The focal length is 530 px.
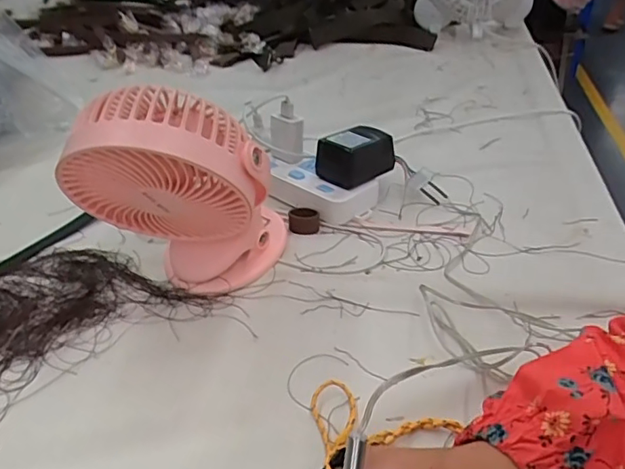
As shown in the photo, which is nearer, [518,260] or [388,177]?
[518,260]

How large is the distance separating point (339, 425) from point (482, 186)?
333mm

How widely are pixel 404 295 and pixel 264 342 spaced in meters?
0.12

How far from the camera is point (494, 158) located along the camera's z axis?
62.9cm

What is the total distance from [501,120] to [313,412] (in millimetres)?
506

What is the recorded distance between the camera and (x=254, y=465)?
33.6 centimetres

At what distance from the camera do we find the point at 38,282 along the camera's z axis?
18.45 inches

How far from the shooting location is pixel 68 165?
353 millimetres

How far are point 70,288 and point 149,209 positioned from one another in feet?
0.43

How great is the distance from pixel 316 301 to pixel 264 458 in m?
0.14

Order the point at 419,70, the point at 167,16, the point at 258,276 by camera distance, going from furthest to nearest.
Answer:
the point at 167,16 → the point at 419,70 → the point at 258,276

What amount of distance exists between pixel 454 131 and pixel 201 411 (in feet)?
1.60

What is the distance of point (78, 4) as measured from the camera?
1.09 m

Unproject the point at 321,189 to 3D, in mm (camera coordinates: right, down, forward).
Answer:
(9, -45, 534)

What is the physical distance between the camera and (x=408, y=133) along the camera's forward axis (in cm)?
69.7

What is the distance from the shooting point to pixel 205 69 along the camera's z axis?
2.895 feet

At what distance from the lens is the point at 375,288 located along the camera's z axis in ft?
1.48

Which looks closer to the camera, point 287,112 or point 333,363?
point 333,363

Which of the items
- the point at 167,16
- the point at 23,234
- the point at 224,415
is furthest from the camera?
the point at 167,16

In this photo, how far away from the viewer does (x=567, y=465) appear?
0.27m

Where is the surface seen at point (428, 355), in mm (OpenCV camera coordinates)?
(88, 91, 403)

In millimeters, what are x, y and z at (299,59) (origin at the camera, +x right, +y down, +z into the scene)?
(-21, -299, 909)

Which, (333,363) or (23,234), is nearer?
(333,363)
